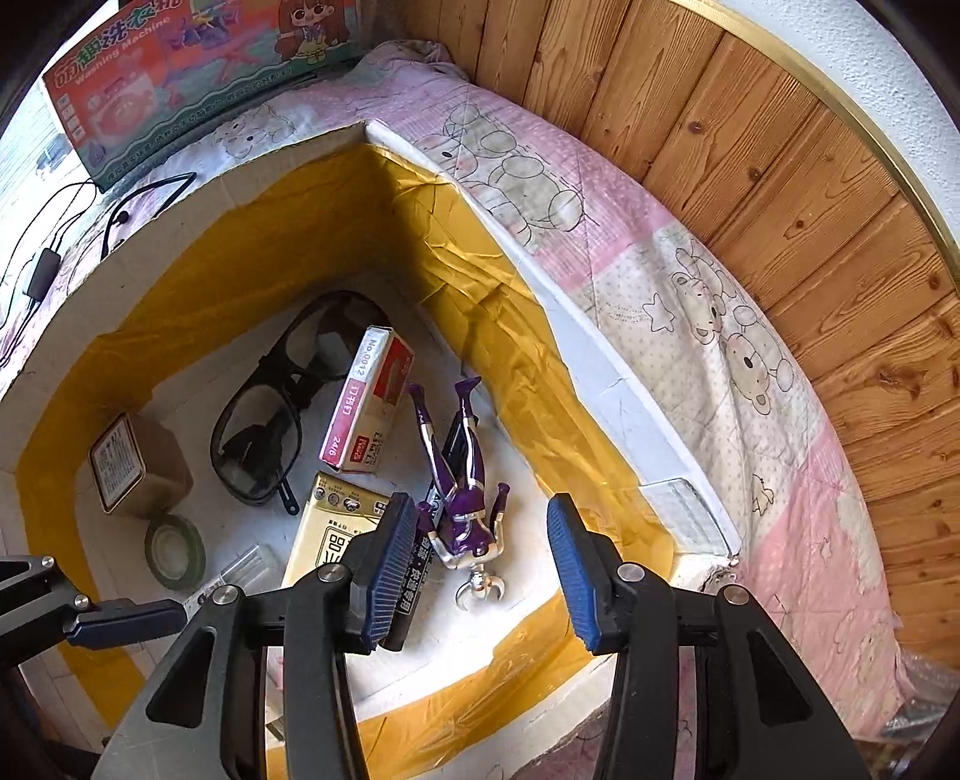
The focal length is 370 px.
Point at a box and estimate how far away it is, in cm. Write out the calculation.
Pixel: (361, 420)
Opposite edges: (343, 471), (394, 332)
Apparent size = √((394 − 343)² + (471 − 332)²) = 148 px
Actual size ≈ 6.8 cm
Depth = focal length × actual size / apparent size = 370 × 6.8 / 148 = 17.0 cm
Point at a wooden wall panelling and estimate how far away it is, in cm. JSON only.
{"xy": [631, 134], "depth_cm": 26.9}
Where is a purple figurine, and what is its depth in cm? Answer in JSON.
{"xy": [468, 543], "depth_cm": 16.2}
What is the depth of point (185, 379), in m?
0.174
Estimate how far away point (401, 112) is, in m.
0.299
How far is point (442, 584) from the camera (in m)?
0.179
